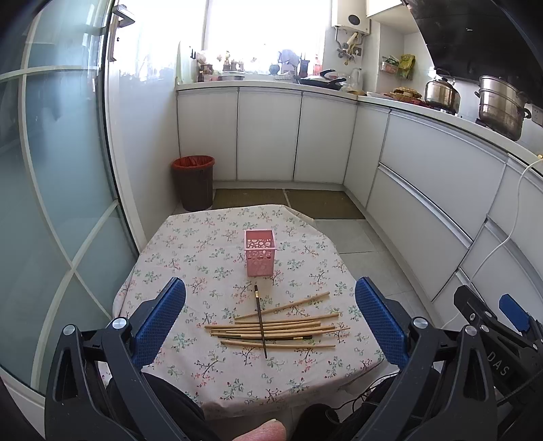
**Question:** From where the camera stands, is the dark chopstick located at (260, 321) or the red liner located at (193, 161) closer?
**Answer:** the dark chopstick

**Question:** Measure the dark chopstick located at (260, 321) to the floral tablecloth located at (190, 251), straight line. Report lengths in mm.
**Answer:** ~313mm

**Question:** Report the depth value at the floral tablecloth located at (190, 251). Report lengths in mm.
**Answer:** ~599mm

**Question:** I'd like the distance from the camera to the pink perforated holder located at (260, 256). Report lengths in mm.
**Answer:** ~501mm

**Question:** is the spot at (252, 185) nearer to camera compared to the spot at (196, 218)
**Answer:** no

**Question:** Give me the range from the camera to the spot at (270, 251). Report lengths in mm.
**Answer:** ~497mm

